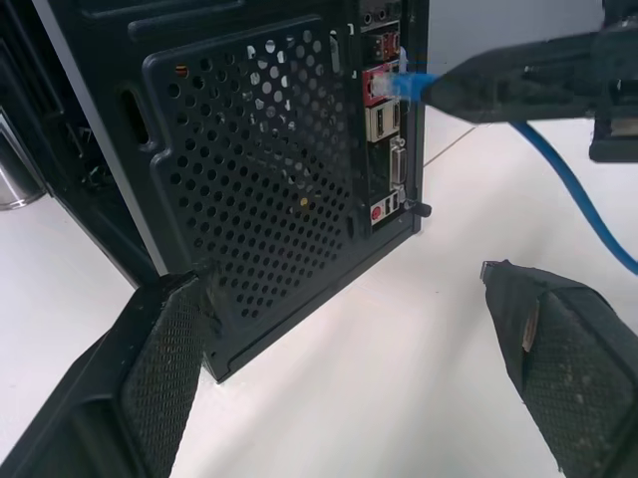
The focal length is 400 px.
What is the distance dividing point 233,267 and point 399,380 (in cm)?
10.3

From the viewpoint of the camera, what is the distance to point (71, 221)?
0.376 metres

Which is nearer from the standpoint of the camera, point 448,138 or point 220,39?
point 220,39

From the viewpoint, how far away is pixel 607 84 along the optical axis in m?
0.125

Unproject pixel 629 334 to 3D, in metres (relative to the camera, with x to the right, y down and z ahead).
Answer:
(0.050, 0.015, 0.063)

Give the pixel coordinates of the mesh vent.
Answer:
(260, 169)

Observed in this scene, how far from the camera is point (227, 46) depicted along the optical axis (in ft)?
0.492

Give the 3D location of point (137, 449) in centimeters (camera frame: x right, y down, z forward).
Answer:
(-2.8, 3.3, 6.0)

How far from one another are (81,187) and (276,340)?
0.301 m

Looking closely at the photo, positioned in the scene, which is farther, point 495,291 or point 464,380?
point 464,380

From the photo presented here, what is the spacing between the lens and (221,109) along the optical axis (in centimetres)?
15.8

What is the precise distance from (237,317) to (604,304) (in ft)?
0.544

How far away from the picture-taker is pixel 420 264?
0.897 feet

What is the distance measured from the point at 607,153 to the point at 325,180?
12.6cm

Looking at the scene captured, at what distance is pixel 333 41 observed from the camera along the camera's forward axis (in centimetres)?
18.4

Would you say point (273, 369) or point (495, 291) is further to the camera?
point (273, 369)

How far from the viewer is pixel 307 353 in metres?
0.225

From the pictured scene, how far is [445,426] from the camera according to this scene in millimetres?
180
